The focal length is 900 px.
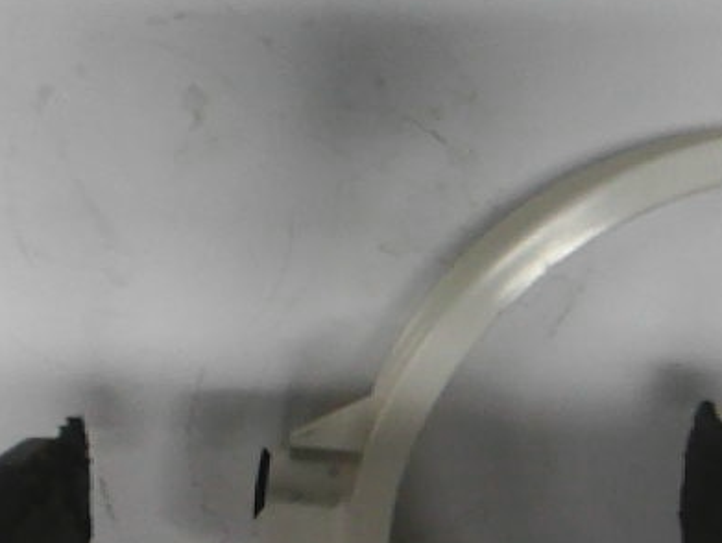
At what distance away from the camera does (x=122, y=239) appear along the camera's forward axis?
0.137 meters

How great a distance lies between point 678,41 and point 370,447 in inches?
2.95

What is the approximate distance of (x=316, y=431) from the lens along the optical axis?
0.136 metres

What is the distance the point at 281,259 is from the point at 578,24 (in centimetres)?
5.6

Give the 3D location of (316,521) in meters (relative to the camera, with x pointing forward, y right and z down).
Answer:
(0.129, -0.006, 0.036)

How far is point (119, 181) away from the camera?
0.136m

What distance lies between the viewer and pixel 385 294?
13.8 centimetres

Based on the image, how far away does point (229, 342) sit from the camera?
13.9 centimetres

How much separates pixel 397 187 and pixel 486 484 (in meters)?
0.049

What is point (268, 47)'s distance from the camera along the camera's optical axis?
0.134 m

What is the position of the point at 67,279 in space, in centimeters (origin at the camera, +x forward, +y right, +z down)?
(13.7, -4.4, 0.1)

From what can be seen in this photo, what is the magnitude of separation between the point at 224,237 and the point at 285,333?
17mm

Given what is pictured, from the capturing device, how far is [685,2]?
0.438 ft

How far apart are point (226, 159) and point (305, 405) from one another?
3.9 cm

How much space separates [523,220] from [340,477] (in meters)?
0.046

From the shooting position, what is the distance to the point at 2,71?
0.134m

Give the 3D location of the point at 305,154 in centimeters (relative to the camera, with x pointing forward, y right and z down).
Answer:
(13.6, -0.8, -1.7)

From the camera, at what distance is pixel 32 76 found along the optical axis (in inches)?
5.28
